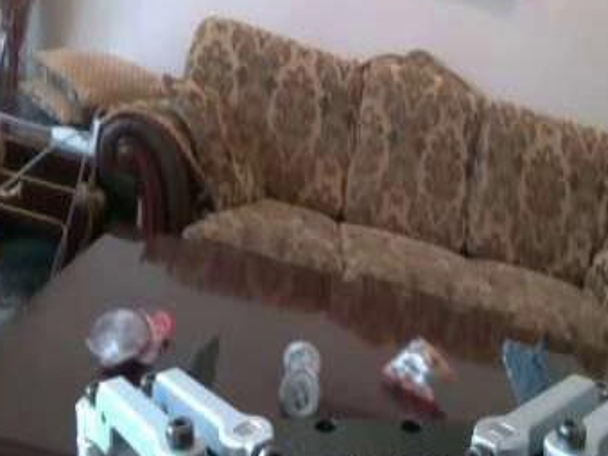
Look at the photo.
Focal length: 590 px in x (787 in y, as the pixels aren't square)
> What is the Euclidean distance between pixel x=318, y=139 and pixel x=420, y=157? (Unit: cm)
45 cm
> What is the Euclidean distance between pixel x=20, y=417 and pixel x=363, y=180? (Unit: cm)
188 cm
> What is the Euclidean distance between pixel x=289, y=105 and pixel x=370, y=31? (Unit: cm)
56 cm
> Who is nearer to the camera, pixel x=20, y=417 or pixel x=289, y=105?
Pixel x=20, y=417
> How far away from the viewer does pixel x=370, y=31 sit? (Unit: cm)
276 cm
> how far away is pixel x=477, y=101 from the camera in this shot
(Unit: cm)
258 cm
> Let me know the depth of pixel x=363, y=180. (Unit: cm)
251 cm
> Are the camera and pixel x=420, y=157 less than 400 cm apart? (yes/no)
Yes
